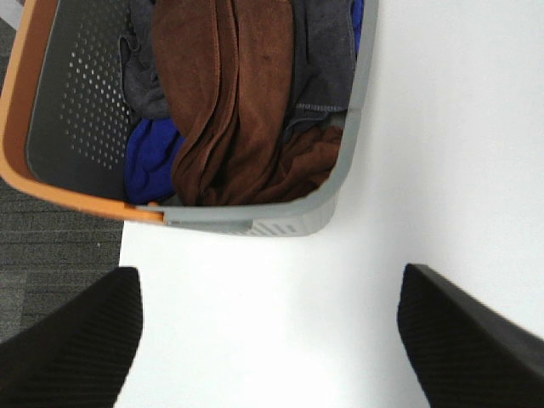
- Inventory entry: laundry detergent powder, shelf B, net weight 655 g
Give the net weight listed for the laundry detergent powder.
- 655 g
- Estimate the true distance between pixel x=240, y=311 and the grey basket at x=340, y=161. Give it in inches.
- approx. 9.7 inches
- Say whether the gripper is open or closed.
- open
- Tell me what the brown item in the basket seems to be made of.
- fabric
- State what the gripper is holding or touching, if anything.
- The gripper does not appear to be holding or touching anything.
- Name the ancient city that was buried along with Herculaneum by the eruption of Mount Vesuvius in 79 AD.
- Pompeii
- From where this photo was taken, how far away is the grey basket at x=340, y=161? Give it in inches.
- approx. 10.6 inches
